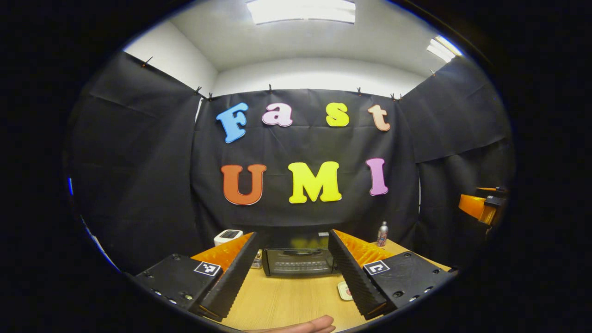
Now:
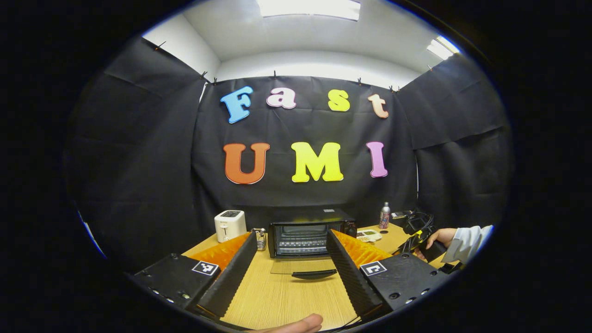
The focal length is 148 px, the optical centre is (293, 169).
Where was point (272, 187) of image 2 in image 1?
[270, 208]
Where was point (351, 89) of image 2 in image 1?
[350, 101]
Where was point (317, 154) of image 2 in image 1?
[315, 174]
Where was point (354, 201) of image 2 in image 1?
[352, 220]
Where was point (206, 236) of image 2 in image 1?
[207, 248]
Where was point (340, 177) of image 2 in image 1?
[338, 197]
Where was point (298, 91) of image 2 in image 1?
[294, 106]
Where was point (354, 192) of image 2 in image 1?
[352, 211]
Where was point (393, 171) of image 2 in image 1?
[394, 188]
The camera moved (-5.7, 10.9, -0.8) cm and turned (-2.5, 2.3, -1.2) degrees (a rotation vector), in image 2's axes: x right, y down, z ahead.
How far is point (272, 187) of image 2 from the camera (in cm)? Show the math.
Match in image 1: (270, 208)
Lens distortion: too large to triangulate
Depth ≈ 90.0 cm
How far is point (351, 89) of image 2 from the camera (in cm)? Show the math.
Match in image 1: (350, 101)
Lens distortion: too large to triangulate
Depth ≈ 104.3 cm
